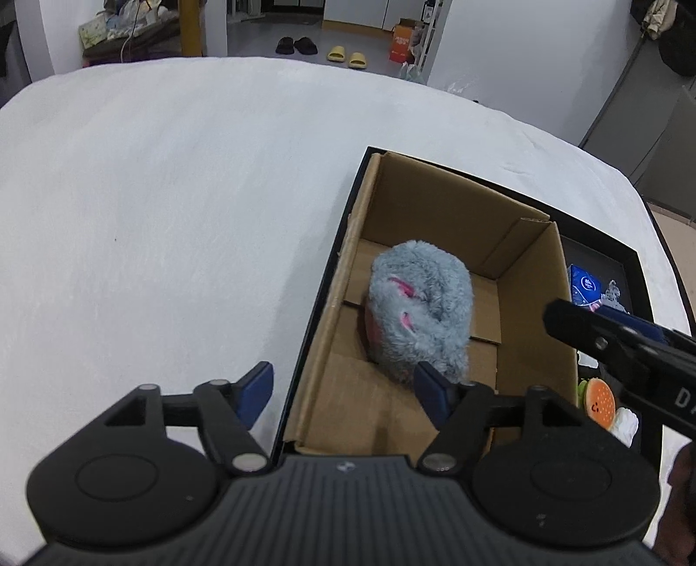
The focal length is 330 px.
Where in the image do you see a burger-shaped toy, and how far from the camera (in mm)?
(598,399), 202 mm

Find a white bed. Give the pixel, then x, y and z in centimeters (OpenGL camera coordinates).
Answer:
(173, 217), at (-16.6, 7.0, -28.2)

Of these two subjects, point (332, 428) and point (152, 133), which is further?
point (152, 133)

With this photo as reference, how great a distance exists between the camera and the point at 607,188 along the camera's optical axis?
451mm

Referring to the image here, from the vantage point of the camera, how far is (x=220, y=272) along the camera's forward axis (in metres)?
0.257

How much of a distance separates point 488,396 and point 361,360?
0.435ft

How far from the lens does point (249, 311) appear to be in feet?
0.796

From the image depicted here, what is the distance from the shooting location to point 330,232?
0.967ft

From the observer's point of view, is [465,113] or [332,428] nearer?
[332,428]

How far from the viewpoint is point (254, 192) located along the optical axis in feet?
1.020

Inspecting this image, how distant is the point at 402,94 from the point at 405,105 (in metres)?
0.045

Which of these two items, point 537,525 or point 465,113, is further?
point 465,113

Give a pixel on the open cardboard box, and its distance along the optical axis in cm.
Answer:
[435,209], 23.2 cm

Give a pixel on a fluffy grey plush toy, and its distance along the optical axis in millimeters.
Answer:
(419,317), 184 millimeters

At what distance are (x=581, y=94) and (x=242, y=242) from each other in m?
1.669

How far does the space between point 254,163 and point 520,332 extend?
31.4 cm

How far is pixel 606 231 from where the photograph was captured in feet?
1.239

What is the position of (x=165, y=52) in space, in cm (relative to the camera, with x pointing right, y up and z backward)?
(-71.9, 95.2, -89.2)

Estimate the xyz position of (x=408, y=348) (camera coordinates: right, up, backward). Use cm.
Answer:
(3.7, -3.3, -18.0)

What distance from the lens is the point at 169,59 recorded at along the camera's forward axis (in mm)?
501

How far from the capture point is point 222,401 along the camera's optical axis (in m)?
0.087
